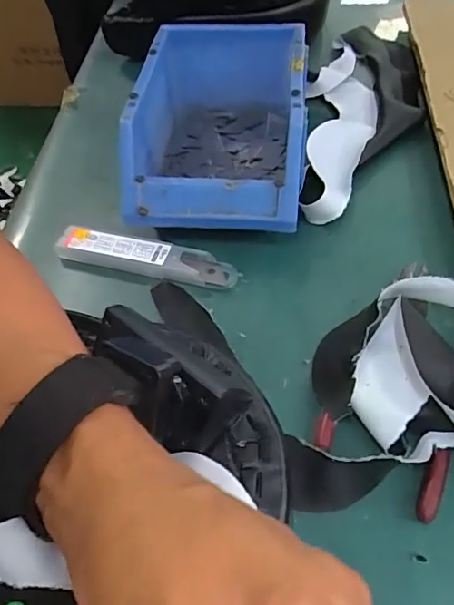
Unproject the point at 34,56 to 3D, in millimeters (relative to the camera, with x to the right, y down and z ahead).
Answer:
(-629, -802, 1675)

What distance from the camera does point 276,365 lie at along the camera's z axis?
30.5 centimetres

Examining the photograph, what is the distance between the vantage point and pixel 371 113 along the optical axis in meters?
0.45

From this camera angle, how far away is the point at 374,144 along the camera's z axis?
0.42 metres

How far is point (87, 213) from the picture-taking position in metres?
0.41

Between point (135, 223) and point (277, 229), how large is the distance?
0.319ft

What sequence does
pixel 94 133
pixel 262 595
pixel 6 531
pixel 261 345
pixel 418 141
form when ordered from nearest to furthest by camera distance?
pixel 262 595
pixel 6 531
pixel 261 345
pixel 418 141
pixel 94 133

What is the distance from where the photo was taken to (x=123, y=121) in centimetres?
34.4

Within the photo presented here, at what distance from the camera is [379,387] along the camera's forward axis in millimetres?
274

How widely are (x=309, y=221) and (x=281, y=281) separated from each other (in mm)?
57

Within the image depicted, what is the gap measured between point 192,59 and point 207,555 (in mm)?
403

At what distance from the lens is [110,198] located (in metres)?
0.41

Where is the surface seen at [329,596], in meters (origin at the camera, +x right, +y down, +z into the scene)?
(0.025, 0.072, 0.129)

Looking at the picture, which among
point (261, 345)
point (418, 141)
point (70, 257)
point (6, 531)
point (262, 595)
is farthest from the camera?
point (418, 141)

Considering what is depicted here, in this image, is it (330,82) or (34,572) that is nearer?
(34,572)

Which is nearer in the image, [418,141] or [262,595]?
[262,595]

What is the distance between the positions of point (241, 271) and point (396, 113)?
208mm

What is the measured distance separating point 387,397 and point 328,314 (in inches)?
2.86

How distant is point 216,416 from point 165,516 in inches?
3.03

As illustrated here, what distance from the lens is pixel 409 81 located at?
1.574ft

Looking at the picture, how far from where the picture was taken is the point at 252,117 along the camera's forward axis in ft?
1.49

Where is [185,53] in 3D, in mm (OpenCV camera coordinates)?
(-34, -207, 428)
